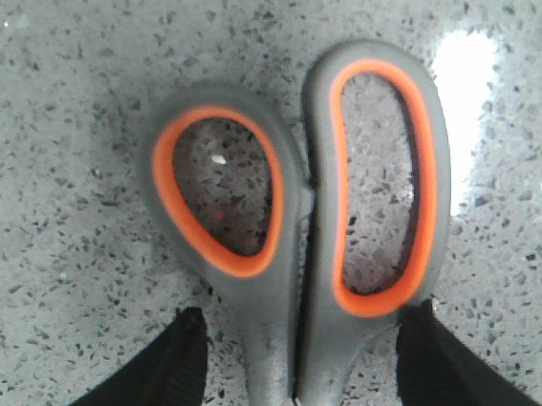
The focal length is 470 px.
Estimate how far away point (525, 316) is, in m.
0.130
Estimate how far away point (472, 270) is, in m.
0.129
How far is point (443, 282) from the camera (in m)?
0.130
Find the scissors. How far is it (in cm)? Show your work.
Location: (304, 338)
Edges: (216, 288), (448, 186)
Apparent size = sqrt((448 - 216)**2 + (288 - 186)**2) = 253 px
Physical size ~ 6.7 cm
Distance = focal length * physical size / apparent size = 470 * 6.7 / 253 = 12.4 cm
